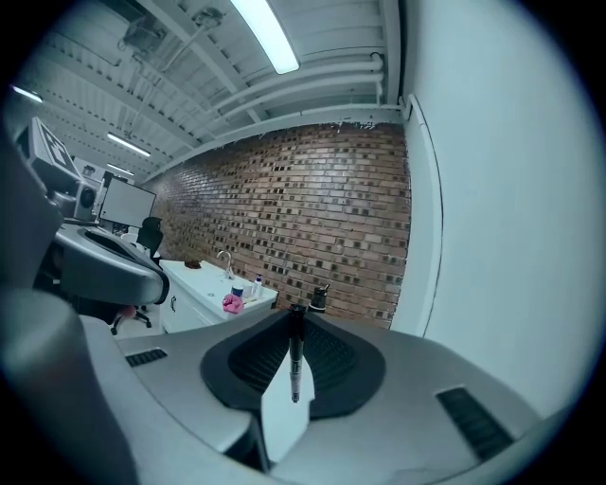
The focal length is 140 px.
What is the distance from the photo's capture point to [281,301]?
105.7cm

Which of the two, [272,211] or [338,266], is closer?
[338,266]

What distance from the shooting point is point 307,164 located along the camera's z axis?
46.21 inches

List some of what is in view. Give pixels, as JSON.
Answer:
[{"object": "pen", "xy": [295, 360]}]

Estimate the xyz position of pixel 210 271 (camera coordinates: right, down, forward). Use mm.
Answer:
(-915, 298, 1286)

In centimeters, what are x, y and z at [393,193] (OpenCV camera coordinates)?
(65.4, -34.4, 89.8)

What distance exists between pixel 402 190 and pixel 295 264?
95.9cm

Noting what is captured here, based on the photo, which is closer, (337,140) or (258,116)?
(337,140)

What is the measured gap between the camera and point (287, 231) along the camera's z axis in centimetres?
113.6

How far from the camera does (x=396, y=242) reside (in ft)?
2.791

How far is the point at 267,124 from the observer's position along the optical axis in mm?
1362

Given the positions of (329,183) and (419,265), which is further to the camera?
(329,183)

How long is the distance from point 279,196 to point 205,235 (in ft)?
3.383

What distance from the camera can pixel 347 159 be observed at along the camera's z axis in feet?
3.453

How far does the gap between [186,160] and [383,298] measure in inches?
150.76

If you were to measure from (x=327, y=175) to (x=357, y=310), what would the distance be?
3.378ft

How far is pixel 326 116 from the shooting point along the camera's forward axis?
45.33 inches

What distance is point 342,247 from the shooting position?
97.1cm
